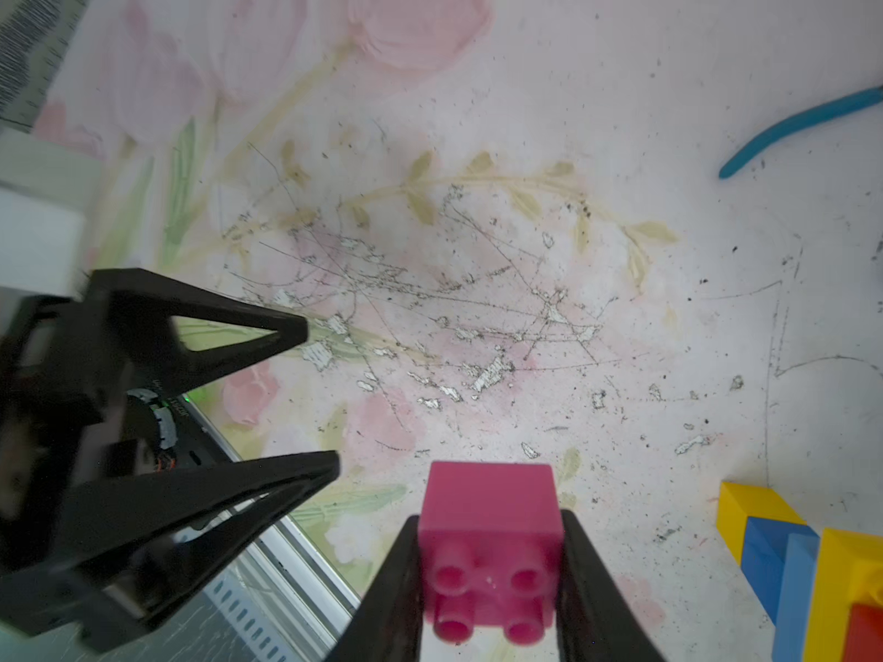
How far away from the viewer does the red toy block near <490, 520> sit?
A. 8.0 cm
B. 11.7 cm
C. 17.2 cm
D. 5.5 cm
A.
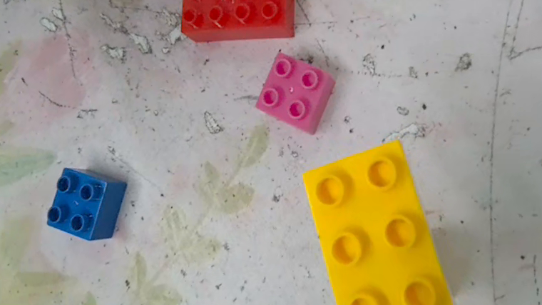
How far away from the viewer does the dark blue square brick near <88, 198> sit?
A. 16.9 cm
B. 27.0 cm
B.
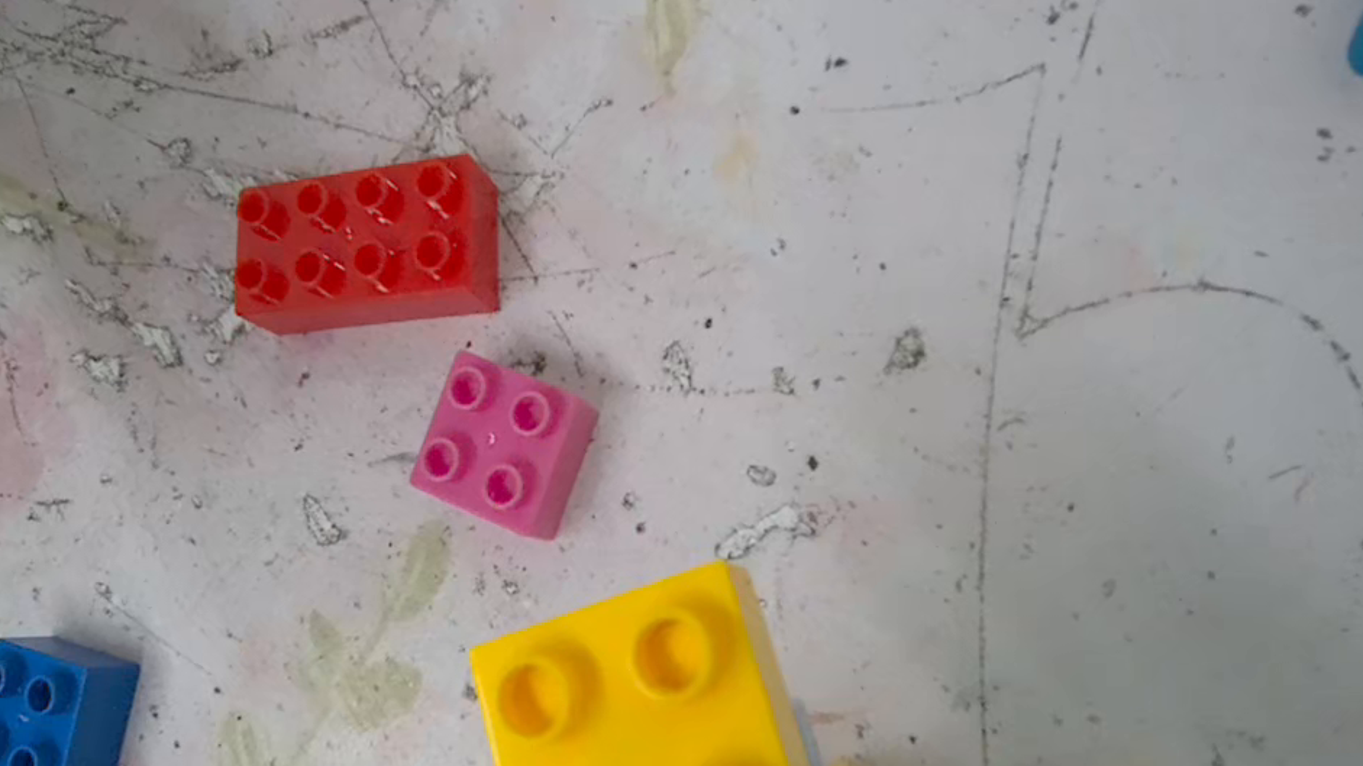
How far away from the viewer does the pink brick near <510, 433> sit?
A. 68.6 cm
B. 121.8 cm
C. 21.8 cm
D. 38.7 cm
C.
